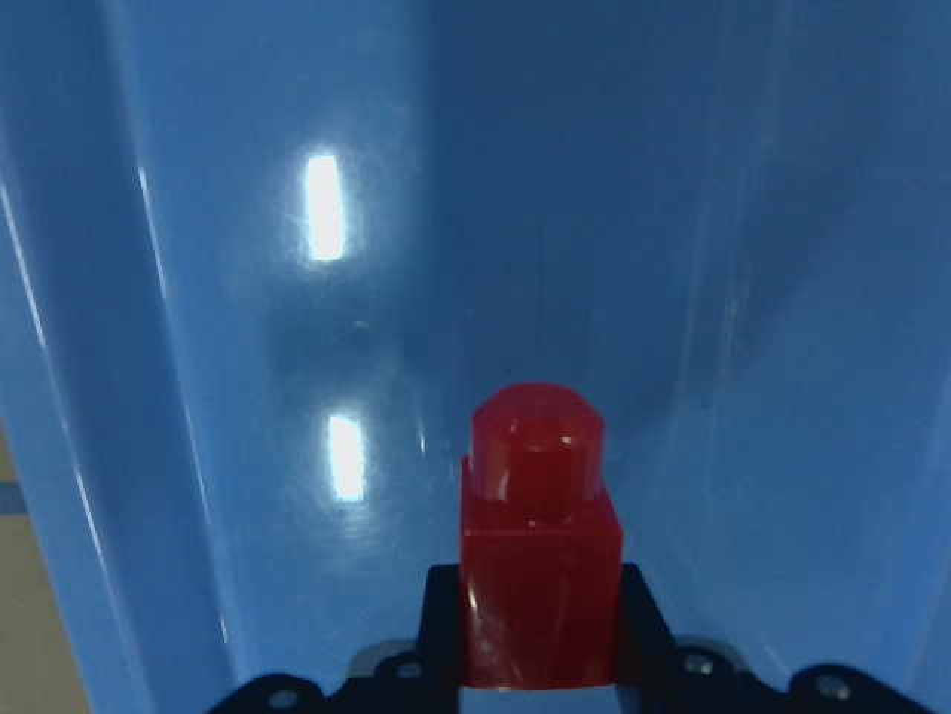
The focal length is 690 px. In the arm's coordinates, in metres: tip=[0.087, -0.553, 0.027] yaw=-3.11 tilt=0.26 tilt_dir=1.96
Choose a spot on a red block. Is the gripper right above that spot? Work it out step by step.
Red block: at (540, 573)
Where the gripper would land: (515, 534)
Error right in the image ≈ -0.003 m
Error up in the image ≈ 0.027 m, ignoring height (the point only appears below the landing spot because of the viewpoint)
Image right, in the arm's axes = (cos(yaw), sin(yaw)) = (cos(-3.11), sin(-3.11)) = (-1.000, -0.032)
Image up, in the arm's axes = (-sin(yaw), cos(yaw)) = (0.032, -1.000)
Move = error right × image right + error up × image up = -0.003 × (-1.000, -0.032) + 0.027 × (0.032, -1.000) = (0.004, -0.027) m
Goal = tip + move = (0.087, -0.553) + (0.004, -0.027) = (0.091, -0.580) m
Length of the move = √(0.004² + (-0.027)²) = 0.027 m
Lined up (within 0.02 m)? 0.027 ≥ 0.02, so no
